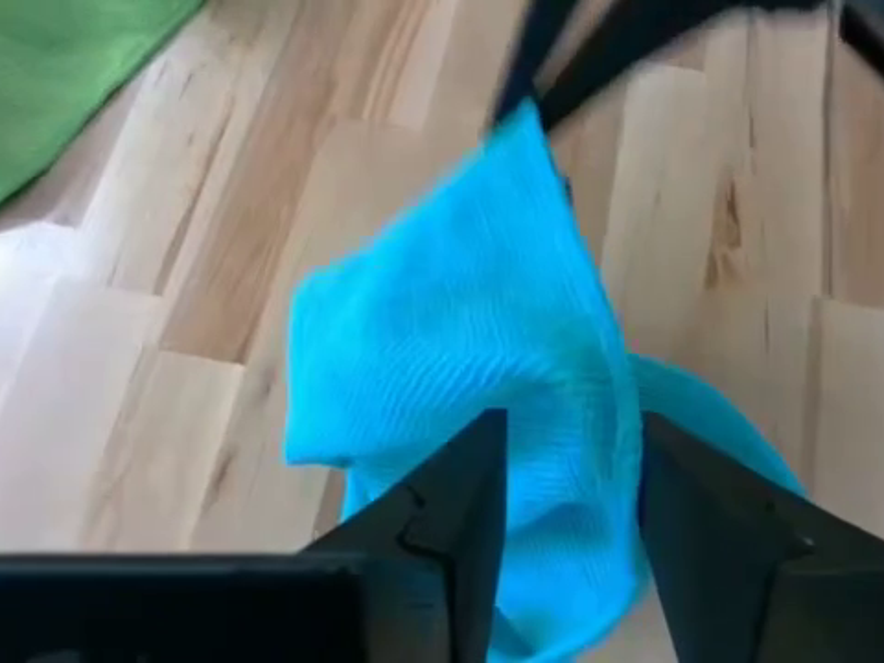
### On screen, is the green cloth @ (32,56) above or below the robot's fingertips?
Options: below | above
above

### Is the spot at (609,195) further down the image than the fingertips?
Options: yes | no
no

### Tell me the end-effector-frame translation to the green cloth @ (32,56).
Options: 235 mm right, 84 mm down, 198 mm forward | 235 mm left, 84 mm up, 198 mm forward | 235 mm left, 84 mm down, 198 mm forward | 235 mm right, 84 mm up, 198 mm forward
235 mm left, 84 mm up, 198 mm forward

